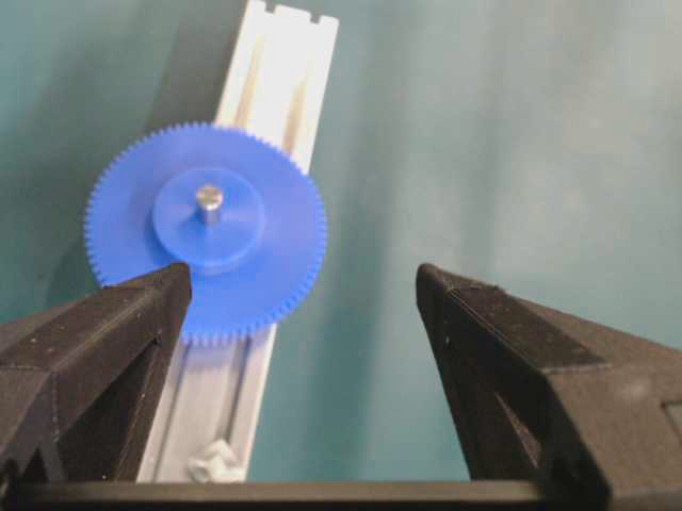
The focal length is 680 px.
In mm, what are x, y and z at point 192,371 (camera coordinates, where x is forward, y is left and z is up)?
(351, 71, -62)

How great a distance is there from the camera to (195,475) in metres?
0.324

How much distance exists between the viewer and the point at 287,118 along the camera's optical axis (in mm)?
428

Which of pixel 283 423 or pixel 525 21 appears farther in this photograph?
pixel 525 21

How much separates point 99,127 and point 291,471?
246mm

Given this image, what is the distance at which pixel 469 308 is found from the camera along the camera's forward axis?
0.130 meters

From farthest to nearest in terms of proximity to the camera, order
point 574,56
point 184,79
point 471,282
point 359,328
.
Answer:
1. point 574,56
2. point 184,79
3. point 359,328
4. point 471,282

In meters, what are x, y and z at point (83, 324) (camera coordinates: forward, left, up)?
(0.114, 0.041, -0.012)

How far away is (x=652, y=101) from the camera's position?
0.535m

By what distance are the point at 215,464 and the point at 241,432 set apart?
2.2 centimetres

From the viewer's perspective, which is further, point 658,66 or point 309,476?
point 658,66

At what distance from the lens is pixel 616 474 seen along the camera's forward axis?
88 mm

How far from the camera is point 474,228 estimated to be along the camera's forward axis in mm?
444

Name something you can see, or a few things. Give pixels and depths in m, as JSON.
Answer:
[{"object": "gear", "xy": [206, 248], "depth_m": 0.342}]

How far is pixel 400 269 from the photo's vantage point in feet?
1.372

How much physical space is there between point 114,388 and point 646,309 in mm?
386

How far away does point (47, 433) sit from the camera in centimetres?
9.0

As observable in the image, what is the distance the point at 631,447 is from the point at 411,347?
30.3cm
